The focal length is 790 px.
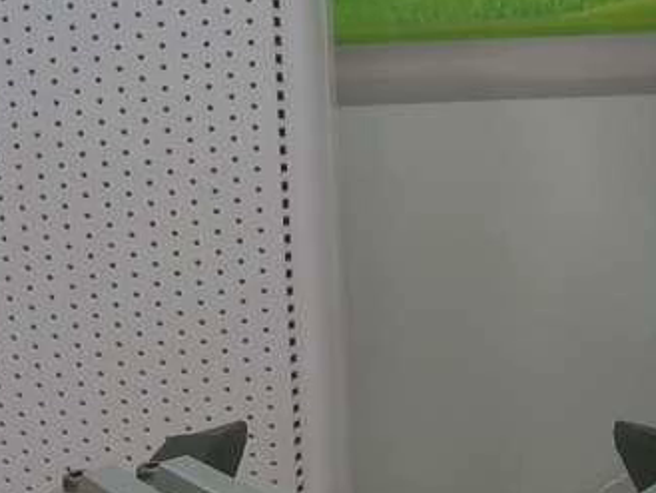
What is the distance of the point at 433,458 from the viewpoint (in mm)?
1189

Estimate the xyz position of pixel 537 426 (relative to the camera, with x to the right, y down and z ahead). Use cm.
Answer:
(31.9, 27.4, 116.7)

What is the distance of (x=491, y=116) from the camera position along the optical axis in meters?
1.11

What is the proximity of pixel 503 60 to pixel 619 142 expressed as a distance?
8.03 inches

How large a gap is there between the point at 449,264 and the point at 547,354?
7.90 inches

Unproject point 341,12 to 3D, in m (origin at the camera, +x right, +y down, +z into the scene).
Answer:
(0.021, -0.319, 1.083)

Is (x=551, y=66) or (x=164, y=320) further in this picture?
(x=551, y=66)

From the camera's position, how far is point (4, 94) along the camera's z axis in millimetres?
632

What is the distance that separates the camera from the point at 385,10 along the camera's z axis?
1.11 metres

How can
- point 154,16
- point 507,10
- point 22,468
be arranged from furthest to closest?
point 507,10 → point 22,468 → point 154,16

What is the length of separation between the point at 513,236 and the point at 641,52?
12.43 inches

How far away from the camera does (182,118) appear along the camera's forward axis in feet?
2.04

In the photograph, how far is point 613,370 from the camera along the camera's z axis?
1145 mm

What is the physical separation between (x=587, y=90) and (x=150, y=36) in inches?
27.49

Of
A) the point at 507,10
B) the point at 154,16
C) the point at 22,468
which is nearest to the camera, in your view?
the point at 154,16

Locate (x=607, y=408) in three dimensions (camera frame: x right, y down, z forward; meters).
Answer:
(0.421, 0.245, 1.150)

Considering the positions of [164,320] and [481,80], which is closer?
[164,320]

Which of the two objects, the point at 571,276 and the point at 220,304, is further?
the point at 571,276

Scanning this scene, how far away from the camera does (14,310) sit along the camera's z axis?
0.65 meters

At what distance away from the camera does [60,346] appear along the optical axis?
0.66 meters

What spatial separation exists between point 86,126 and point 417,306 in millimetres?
647

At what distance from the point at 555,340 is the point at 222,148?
2.319ft

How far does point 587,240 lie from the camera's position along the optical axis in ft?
3.69
